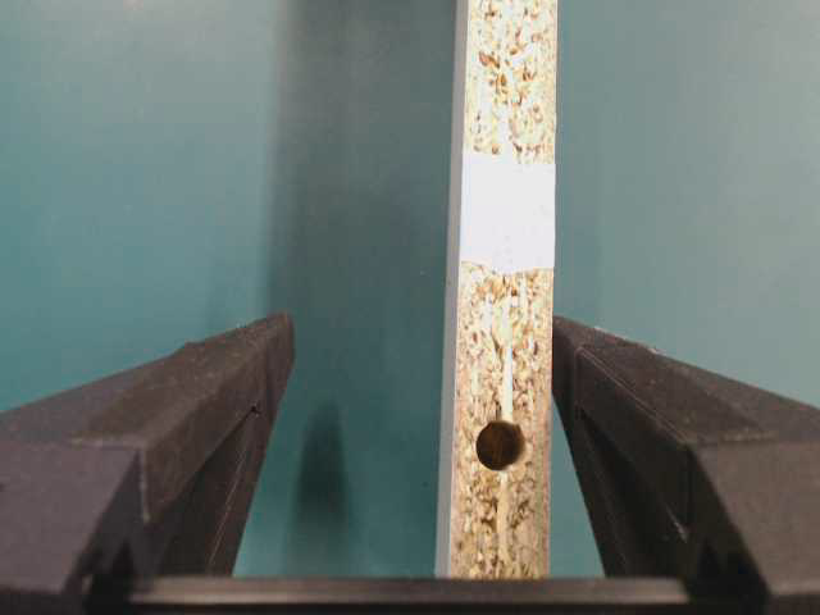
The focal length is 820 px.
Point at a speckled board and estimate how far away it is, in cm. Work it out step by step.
Pixel: (493, 493)
Endpoints: (448, 287), (551, 289)
Apparent span = sqrt((551 - 448)^2 + (289 - 287)^2) = 103 px
Physical span ≈ 1.7 cm
Depth = focal length * physical span / apparent span = 820 * 1.7 / 103 = 13.5 cm
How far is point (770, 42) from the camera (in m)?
0.197
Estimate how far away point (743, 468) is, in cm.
8.1
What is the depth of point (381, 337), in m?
0.186
